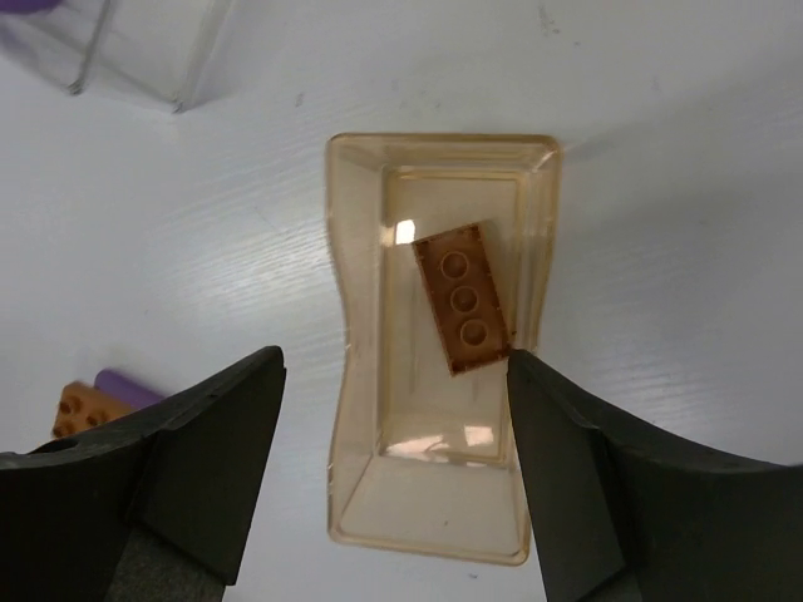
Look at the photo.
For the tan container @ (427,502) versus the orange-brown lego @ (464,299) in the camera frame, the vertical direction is down.
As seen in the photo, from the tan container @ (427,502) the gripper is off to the left.
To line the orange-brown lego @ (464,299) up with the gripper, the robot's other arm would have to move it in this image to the left.
